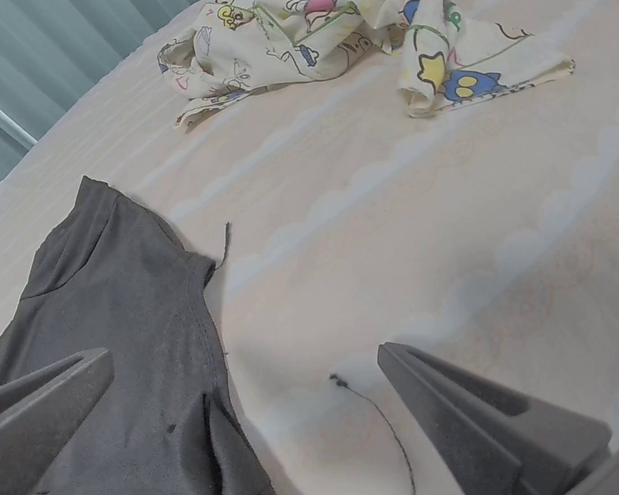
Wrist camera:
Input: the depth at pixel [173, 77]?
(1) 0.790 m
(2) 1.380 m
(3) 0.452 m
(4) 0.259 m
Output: (4)
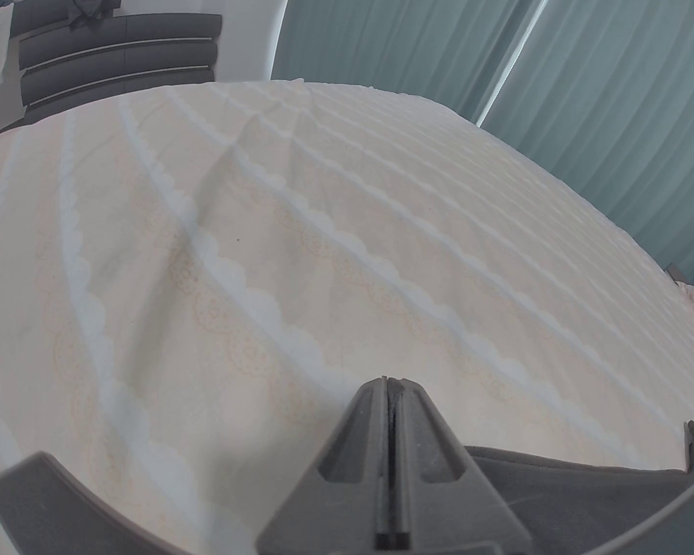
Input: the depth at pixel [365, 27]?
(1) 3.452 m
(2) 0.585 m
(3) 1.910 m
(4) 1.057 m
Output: (4)
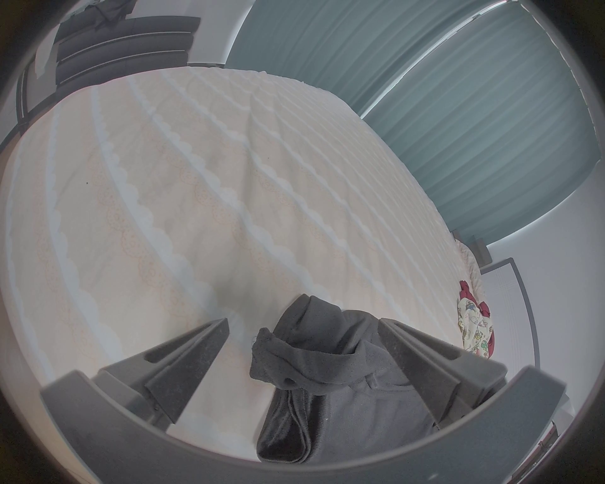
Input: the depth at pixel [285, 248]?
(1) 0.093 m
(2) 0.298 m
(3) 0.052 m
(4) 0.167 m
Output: (4)
